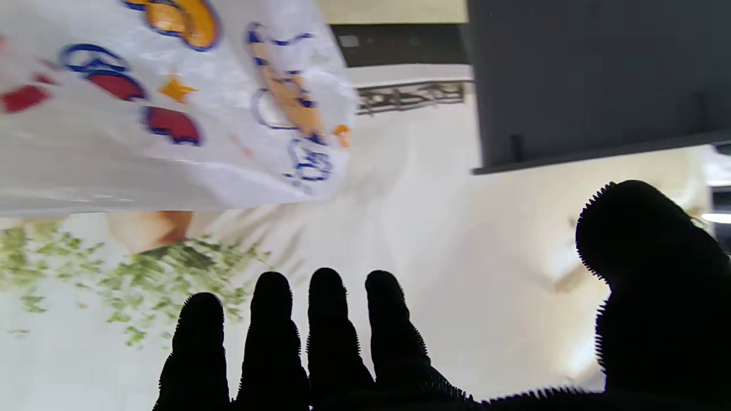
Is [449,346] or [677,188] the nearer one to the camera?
[449,346]

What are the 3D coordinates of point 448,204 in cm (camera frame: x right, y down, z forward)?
(15.3, -0.5, 51.4)

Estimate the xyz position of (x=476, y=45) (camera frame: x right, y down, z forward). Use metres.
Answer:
(0.091, -0.122, 0.235)

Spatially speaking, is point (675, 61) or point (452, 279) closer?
point (675, 61)

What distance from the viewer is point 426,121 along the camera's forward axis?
52.2 cm

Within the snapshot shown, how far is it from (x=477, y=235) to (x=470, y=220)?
2.8cm

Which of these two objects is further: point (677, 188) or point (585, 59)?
point (677, 188)

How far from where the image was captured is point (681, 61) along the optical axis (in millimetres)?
141

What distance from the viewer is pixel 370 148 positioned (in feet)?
1.555

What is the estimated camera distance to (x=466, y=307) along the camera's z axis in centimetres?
50.0

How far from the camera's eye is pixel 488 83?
0.743 ft

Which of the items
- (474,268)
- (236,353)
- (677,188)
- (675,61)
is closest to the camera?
(675,61)

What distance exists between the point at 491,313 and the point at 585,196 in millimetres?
354

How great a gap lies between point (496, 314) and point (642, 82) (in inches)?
17.71

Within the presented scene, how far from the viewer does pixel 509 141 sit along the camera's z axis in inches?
8.47

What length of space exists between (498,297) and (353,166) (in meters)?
0.332

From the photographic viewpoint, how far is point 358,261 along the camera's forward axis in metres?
0.441

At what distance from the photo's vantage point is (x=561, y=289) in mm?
587

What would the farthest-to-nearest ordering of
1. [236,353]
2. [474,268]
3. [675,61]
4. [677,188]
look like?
[677,188] → [474,268] → [236,353] → [675,61]

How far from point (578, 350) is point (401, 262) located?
1.368 feet

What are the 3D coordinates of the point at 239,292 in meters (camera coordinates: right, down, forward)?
(-0.141, 0.104, 0.379)

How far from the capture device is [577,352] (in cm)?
58.1

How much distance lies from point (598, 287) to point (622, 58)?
25.20 inches
